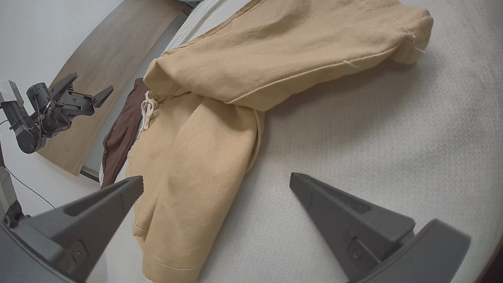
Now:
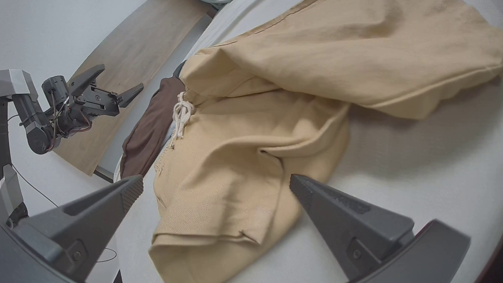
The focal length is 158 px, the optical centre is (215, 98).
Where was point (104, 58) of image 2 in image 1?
[83, 60]
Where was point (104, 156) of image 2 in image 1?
[89, 155]
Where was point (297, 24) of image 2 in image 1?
[236, 28]
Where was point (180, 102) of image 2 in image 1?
[146, 100]
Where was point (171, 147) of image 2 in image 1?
[139, 139]
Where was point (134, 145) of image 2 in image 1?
[113, 142]
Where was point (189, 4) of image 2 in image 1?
[164, 3]
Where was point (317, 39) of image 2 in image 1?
[220, 48]
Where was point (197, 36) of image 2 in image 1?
[172, 35]
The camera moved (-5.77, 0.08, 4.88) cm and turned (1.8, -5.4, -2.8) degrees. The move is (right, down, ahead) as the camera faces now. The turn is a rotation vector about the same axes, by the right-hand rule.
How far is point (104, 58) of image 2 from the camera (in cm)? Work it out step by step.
In image 1: (83, 60)
Lens distortion: too large to triangulate
Estimated depth ≈ 79.0 cm
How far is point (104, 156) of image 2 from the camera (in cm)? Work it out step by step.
In image 1: (89, 155)
Lens distortion: too large to triangulate
Estimated depth ≈ 72.5 cm
